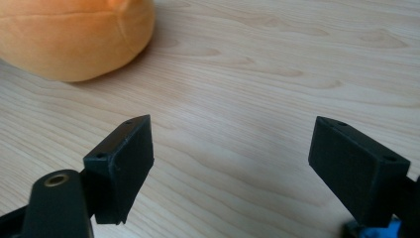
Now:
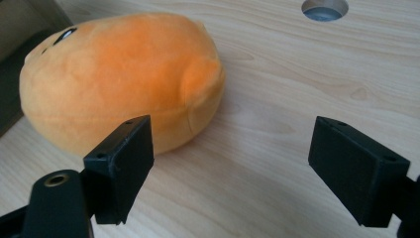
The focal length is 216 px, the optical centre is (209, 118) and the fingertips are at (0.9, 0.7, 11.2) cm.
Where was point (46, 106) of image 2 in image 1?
out of view
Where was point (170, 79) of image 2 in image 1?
out of view
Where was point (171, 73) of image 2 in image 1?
out of view
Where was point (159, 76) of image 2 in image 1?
out of view
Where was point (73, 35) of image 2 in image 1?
out of view
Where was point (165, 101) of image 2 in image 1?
[93, 3]
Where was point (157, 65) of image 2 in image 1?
out of view
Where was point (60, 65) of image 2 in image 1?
out of view
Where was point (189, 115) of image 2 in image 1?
[118, 20]
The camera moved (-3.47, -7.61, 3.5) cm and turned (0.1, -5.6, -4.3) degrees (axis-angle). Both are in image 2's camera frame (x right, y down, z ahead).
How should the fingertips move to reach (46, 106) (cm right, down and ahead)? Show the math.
Match in image 1: out of view, so can't triangulate
Depth ≈ 11.9 cm
Right of the camera = (x - centre x) · depth / focal length = (46 - 209) · 11.9 / 216 = -9.0 cm
Down from the camera = (y - centre y) · depth / focal length = (106 - 118) · 11.9 / 216 = -0.7 cm
From the fingertips = (right, down, depth) - fingertips = (-9.0, -0.7, 11.9) - (0.9, 0.7, 11.2) = (-9.9, -1.4, 0.7) cm
Between the fingers? no
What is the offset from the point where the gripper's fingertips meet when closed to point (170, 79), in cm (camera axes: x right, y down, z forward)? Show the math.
Match in image 1: out of view, so can't triangulate
Depth ≈ 12.0 cm
Right of the camera = (x - centre x) · depth / focal length = (170 - 209) · 12.0 / 216 = -2.2 cm
Down from the camera = (y - centre y) · depth / focal length = (79 - 118) · 12.0 / 216 = -2.2 cm
From the fingertips = (right, down, depth) - fingertips = (-2.2, -2.2, 12.0) - (0.9, 0.7, 11.2) = (-3.1, -2.9, 0.8) cm
Between the fingers? no
